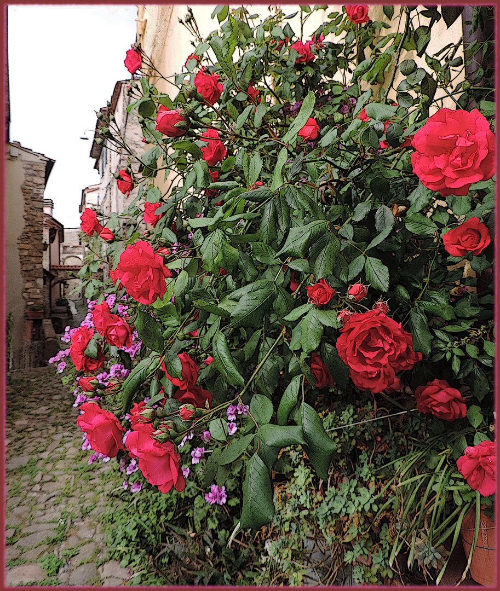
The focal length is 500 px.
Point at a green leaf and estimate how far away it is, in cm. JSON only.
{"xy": [257, 495], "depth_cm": 49.6}
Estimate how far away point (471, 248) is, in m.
0.640
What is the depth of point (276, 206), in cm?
58.8
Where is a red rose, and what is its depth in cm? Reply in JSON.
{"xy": [454, 151], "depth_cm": 54.7}
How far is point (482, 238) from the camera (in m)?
0.638
